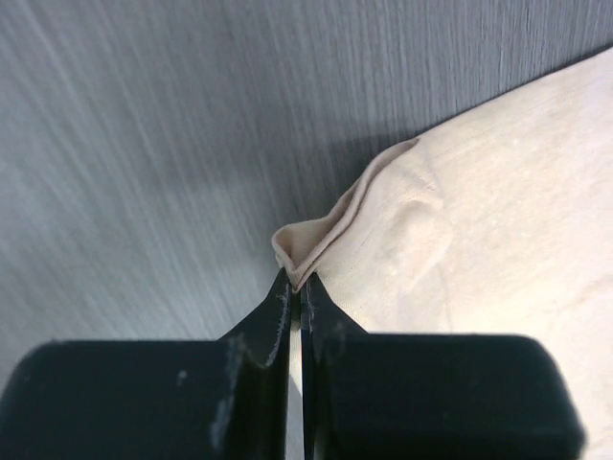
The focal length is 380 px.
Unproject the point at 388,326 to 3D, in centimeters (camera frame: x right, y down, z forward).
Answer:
(5.3, 6.1, 24.4)

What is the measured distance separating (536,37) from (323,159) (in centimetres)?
13.4

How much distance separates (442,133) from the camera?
0.661 feet

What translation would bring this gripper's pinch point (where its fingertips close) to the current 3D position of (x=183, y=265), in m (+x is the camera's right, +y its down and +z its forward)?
(-0.058, -0.001, 0.037)

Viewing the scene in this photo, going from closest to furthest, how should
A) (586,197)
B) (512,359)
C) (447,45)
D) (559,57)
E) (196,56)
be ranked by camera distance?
(512,359) → (196,56) → (447,45) → (559,57) → (586,197)

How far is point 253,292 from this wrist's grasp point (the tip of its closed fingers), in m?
0.063

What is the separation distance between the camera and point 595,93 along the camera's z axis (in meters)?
0.224

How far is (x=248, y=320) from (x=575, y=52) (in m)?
0.238

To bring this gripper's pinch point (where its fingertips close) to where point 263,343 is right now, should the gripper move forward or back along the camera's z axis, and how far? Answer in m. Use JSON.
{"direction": "back", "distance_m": 0.072}

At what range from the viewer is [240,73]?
159 millimetres

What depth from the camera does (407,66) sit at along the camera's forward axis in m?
0.182

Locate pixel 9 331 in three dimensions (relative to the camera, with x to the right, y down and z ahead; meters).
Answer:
(-0.138, 0.046, 0.171)

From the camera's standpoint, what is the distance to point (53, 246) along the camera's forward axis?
16.3cm

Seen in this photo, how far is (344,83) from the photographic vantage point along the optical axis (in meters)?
0.176

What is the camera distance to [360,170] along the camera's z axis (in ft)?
0.644

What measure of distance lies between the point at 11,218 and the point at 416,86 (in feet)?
0.631

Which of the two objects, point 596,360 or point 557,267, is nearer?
point 557,267

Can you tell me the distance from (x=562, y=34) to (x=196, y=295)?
24.2cm

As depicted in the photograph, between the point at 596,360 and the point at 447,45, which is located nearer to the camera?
the point at 447,45

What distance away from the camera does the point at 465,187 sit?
22.2cm

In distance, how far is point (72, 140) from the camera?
0.149 metres

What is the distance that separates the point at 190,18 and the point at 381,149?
106 millimetres

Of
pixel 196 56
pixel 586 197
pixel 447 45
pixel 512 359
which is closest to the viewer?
pixel 512 359

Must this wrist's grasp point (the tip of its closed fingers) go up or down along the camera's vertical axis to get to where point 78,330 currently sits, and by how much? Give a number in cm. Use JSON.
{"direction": "down", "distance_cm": 3.0}

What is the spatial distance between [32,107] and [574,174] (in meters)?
0.301

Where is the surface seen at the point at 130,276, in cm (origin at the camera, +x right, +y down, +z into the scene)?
(-8.5, 2.1, 17.9)

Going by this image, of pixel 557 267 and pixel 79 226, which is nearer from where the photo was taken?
pixel 79 226
